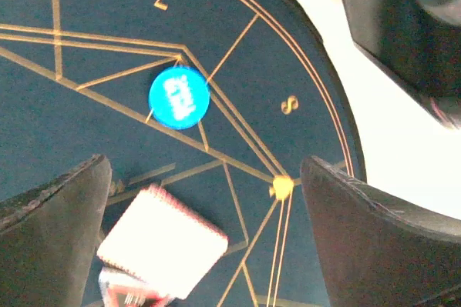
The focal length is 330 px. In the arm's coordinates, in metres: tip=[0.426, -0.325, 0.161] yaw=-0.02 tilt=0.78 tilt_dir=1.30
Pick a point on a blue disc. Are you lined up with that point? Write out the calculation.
Blue disc: pixel (179, 97)
Spot straight below the gripper: (165, 124)
Offset right in the picture ≈ 0.012 m
Offset up in the picture ≈ 0.022 m
Picture right, in the arm's axes = (cos(yaw), sin(yaw)) = (cos(-0.02), sin(-0.02)) = (1.000, -0.020)
Picture up, in the arm's axes = (-sin(yaw), cos(yaw)) = (0.020, 1.000)
Move = offset right × picture right + offset up × picture up = 0.012 × (1.000, -0.020) + 0.022 × (0.020, 1.000) = (0.012, 0.022) m
Goal = tip + move = (0.426, -0.325) + (0.012, 0.022) = (0.438, -0.303) m
Length of the move = √(0.012² + 0.022²) = 0.025 m
Lined up (within 0.02 m)? 0.025 ≥ 0.02, so no
